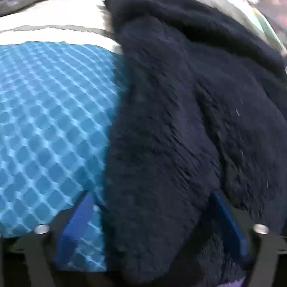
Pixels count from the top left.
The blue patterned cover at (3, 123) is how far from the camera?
about 10.4 cm
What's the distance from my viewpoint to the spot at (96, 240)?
about 9.5 cm
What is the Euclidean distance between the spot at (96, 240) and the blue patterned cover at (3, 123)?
about 10.6 cm
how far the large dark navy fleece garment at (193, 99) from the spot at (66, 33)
about 20.3 cm
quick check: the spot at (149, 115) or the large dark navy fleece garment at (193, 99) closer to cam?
the spot at (149, 115)
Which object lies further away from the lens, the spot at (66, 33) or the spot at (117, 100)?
the spot at (66, 33)
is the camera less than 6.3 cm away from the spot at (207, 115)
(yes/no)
no
